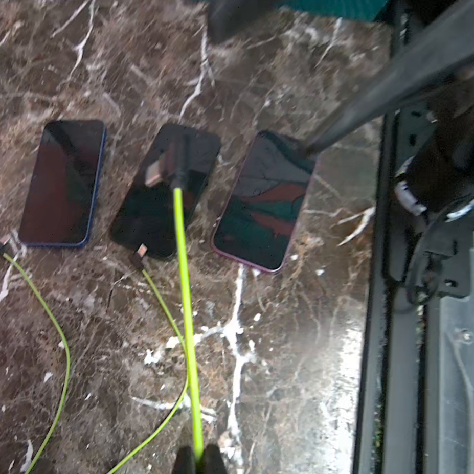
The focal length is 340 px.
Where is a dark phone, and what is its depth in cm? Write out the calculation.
Location: (56, 223)
Edges: (31, 177), (96, 189)
Size in the image = sqrt((96 - 31)^2 + (189 - 177)^2) = 66 px
Actual size ≈ 7.3 cm
Depth = focal length * actual size / size in the image = 340 * 7.3 / 66 = 37.6 cm
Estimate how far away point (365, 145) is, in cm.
37.4
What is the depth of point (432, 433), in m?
0.27
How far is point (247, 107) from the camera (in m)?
0.40
